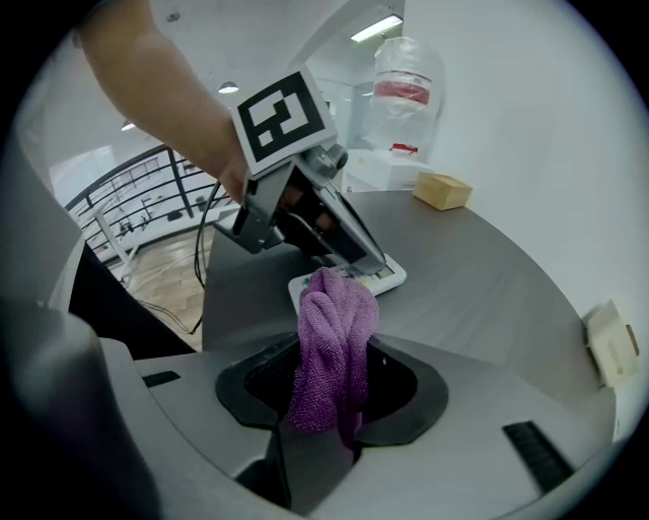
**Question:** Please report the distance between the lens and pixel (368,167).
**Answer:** 0.513 meters

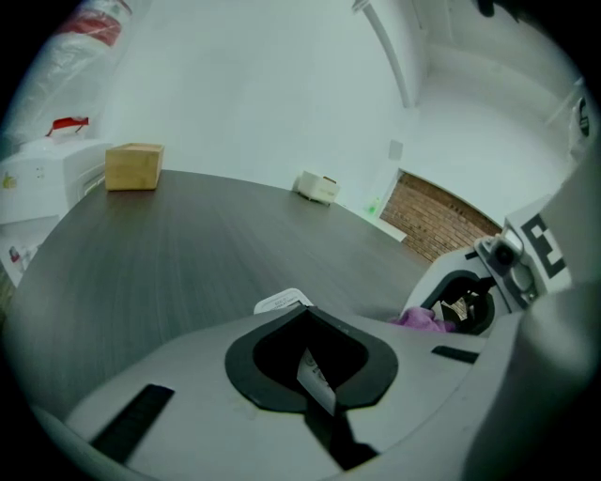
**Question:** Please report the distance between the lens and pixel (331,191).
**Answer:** 0.723 meters

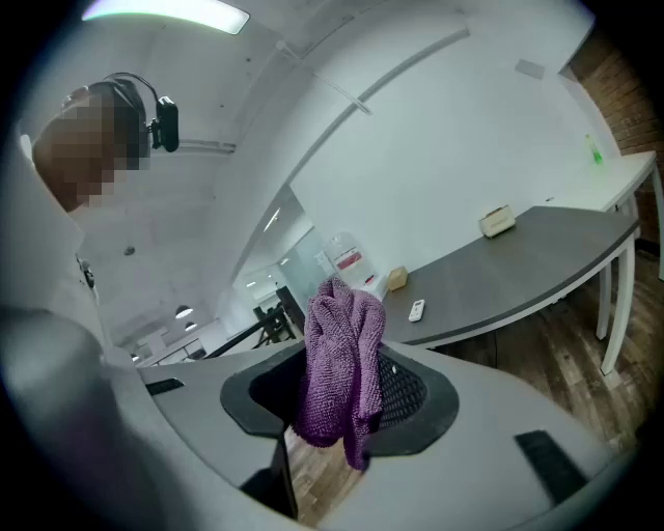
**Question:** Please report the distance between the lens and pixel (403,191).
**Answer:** 1.002 meters

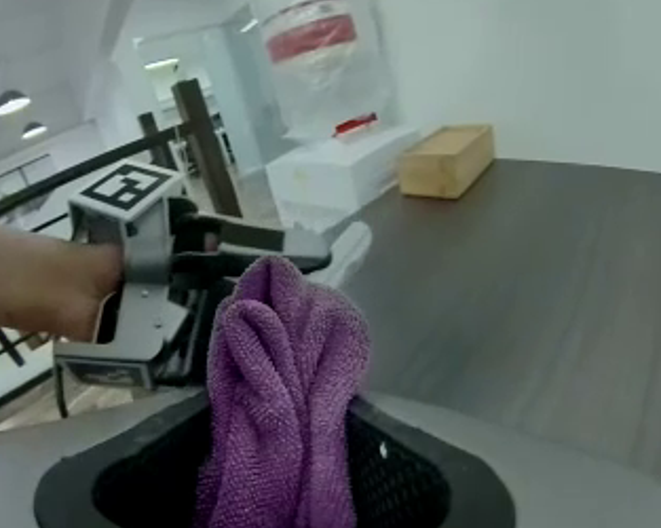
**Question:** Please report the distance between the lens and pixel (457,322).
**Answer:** 0.315 meters

